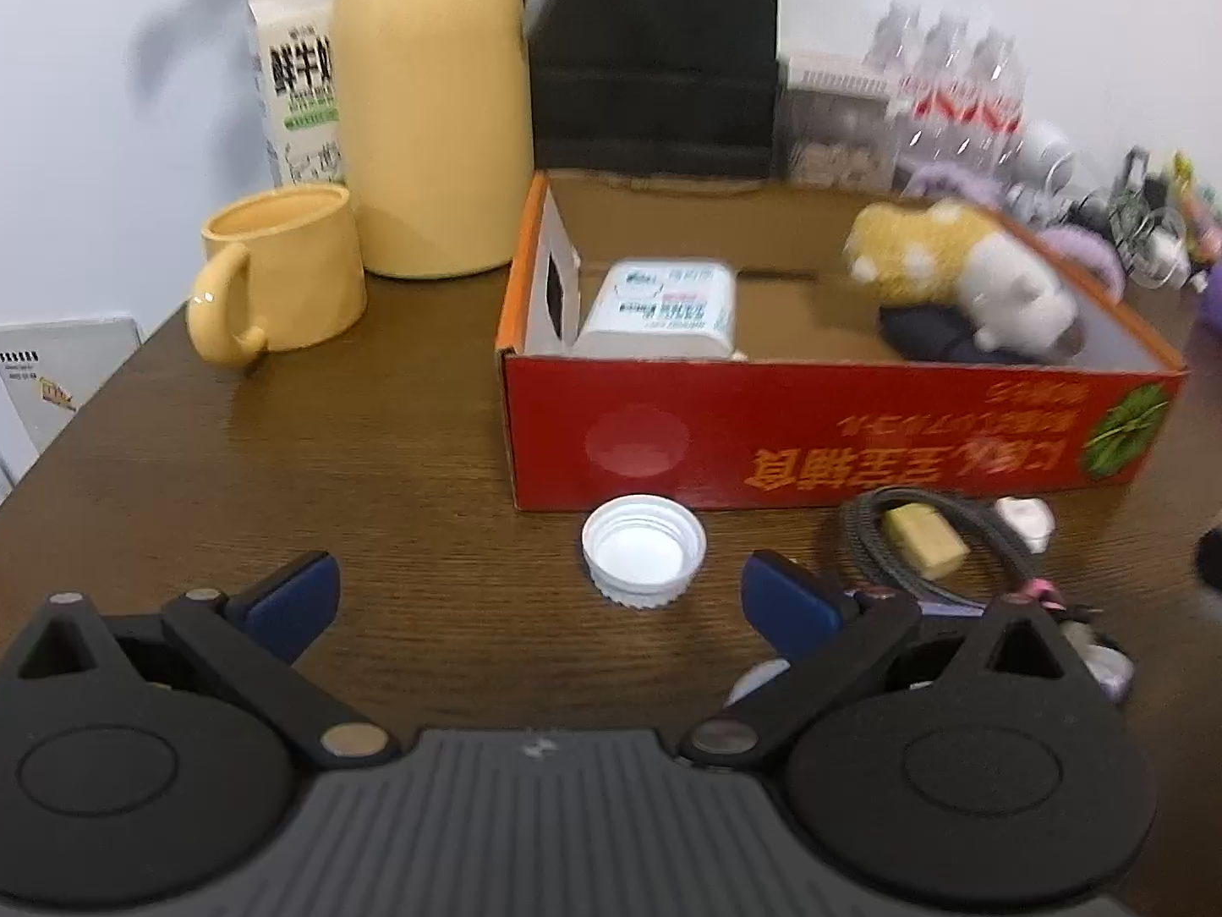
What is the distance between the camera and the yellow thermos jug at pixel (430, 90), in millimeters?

Roughly 349 mm from the viewpoint.

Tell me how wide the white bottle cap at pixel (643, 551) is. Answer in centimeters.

The white bottle cap at pixel (643, 551): about 4.1 cm.

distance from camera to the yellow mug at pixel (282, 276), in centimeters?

The depth is 32.2 cm.

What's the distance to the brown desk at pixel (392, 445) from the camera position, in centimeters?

Its depth is about 27.4 cm.

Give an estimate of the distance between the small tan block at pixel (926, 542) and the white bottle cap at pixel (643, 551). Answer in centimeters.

10.7 cm

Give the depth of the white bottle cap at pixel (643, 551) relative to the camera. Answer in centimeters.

Somewhere near 19.9 cm.

